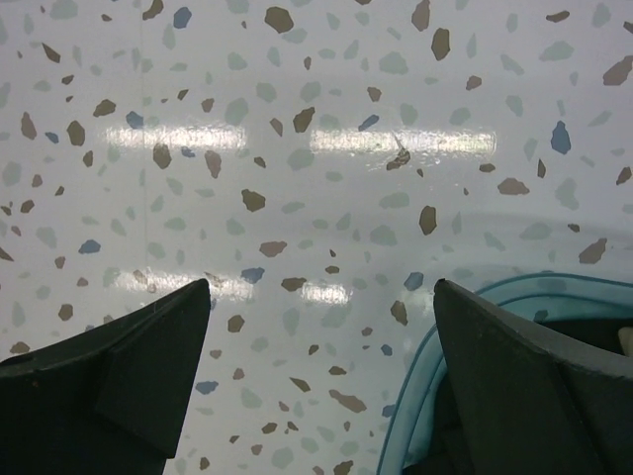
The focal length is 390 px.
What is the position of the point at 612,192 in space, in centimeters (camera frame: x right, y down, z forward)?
(19.6, -3.5, 26.1)

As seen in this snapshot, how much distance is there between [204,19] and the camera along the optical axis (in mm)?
274

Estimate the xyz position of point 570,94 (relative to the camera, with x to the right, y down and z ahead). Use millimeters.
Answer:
(164, -99, 256)

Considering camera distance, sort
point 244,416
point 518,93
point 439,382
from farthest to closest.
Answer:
point 244,416
point 439,382
point 518,93

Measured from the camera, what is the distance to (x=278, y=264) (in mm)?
294

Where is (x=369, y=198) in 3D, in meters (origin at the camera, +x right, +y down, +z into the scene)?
(0.032, -0.032, 0.280)

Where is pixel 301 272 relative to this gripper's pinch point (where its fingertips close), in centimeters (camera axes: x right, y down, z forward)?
(-1.6, 0.4, 14.3)

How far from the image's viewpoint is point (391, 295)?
288 millimetres

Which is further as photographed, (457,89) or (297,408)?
(297,408)

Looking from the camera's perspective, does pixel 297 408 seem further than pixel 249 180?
Yes

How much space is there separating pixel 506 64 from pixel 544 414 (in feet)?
0.822

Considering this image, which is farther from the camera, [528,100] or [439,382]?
[439,382]

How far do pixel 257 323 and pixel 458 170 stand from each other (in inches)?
7.33

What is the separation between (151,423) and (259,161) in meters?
0.213

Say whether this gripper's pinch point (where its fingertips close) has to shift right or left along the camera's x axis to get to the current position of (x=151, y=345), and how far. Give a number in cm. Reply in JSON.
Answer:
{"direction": "left", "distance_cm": 4.3}

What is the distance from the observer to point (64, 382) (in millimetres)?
67

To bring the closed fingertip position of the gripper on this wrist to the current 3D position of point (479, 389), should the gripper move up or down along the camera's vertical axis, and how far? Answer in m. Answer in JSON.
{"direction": "down", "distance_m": 0.022}

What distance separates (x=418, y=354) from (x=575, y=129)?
0.192 m

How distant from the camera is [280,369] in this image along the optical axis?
0.306 metres

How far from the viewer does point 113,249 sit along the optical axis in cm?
30.7

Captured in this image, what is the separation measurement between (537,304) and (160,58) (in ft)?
1.068

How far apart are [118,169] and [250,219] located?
0.110 m

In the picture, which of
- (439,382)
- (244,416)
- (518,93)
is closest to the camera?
(518,93)

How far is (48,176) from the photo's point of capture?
0.304 meters

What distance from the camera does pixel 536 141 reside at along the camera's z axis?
26.2 cm

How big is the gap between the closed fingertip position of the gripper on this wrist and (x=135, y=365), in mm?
73

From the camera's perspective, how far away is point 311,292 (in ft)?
0.965
